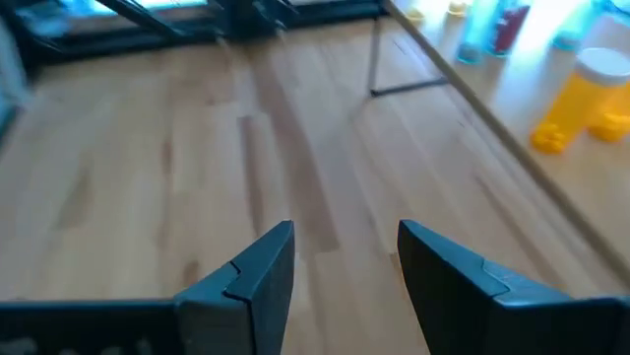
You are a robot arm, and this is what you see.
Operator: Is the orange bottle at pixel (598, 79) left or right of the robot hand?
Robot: right
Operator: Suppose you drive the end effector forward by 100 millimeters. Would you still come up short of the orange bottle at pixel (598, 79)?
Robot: no
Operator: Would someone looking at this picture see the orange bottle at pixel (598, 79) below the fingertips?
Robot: no
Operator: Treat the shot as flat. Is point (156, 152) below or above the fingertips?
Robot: above
